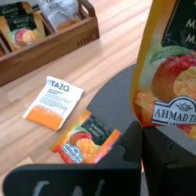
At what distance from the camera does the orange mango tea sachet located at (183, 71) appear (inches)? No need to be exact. Its depth is about 3 in.
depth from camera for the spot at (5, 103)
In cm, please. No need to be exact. That's 31 cm.
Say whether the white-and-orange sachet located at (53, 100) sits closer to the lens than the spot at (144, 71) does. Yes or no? no
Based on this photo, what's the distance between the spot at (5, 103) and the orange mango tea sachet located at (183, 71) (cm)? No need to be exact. Somewhere around 30 cm.
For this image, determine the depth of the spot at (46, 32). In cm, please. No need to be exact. That's 34 cm.
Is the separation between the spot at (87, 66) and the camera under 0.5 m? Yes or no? yes
